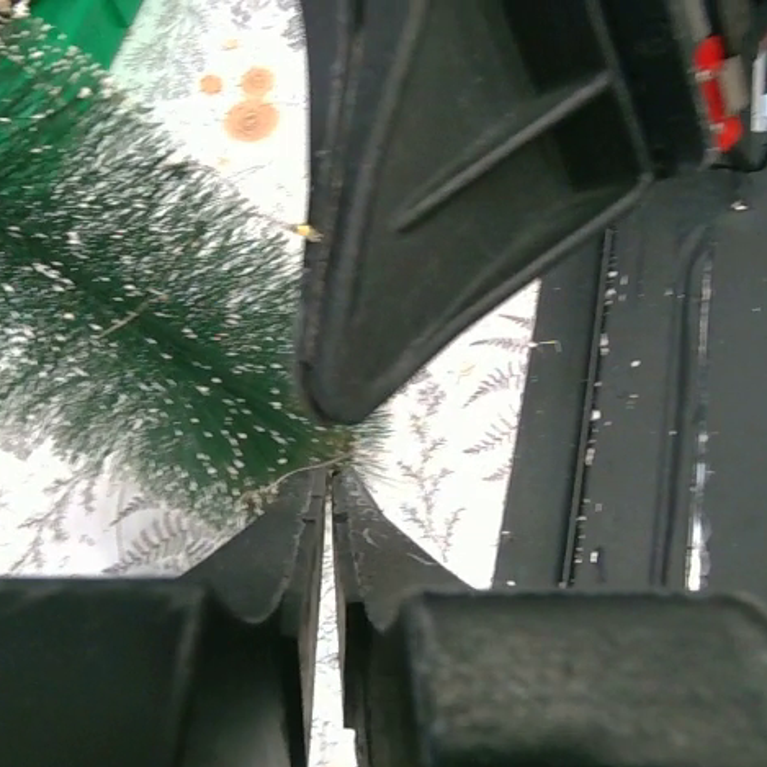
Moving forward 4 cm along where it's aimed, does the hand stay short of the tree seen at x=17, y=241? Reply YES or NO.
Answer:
YES.
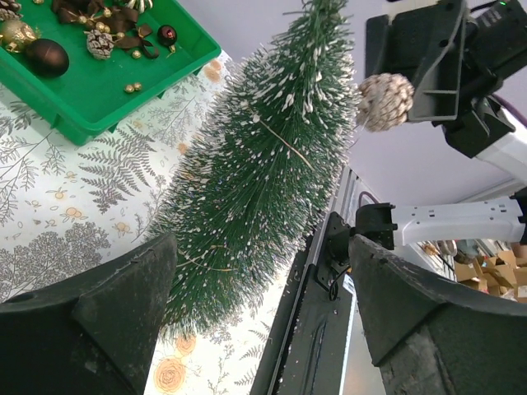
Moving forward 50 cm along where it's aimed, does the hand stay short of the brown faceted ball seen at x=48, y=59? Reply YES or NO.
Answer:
NO.
